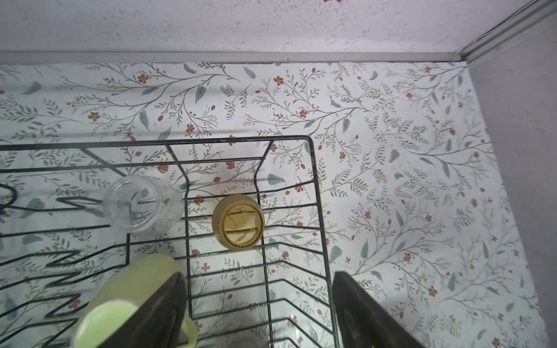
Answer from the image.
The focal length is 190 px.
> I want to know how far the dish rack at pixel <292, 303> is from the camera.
About 0.314 m.
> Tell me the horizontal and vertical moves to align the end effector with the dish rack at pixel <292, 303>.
0.052 m to the right, then 0.230 m down.
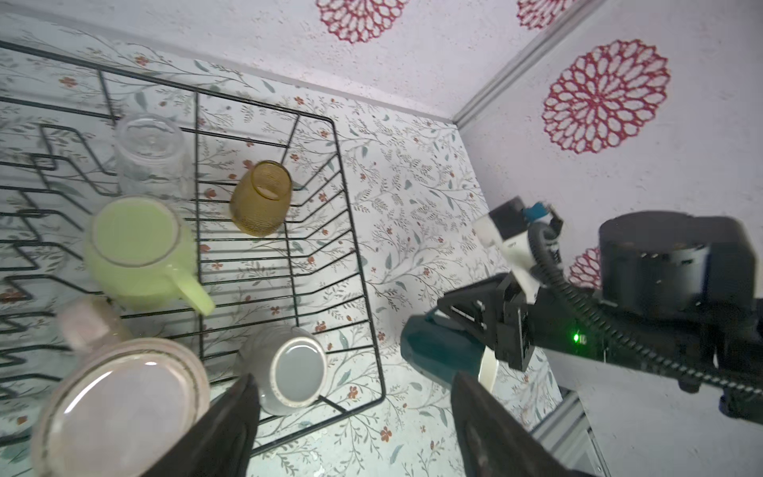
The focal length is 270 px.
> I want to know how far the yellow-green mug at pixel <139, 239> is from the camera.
About 0.203 m.
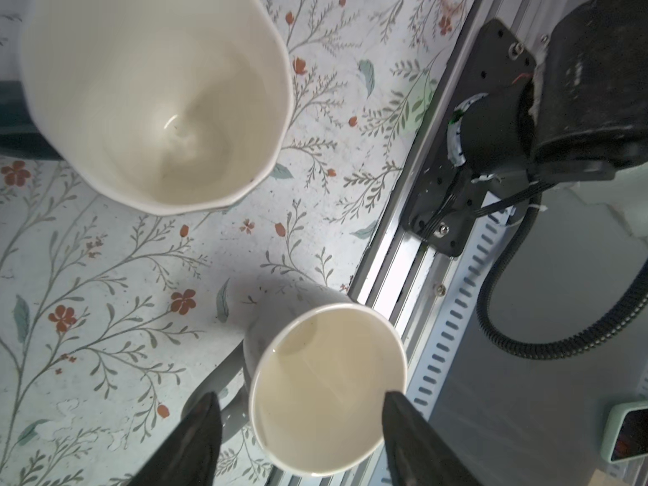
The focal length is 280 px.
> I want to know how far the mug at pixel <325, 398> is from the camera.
About 0.177 m.
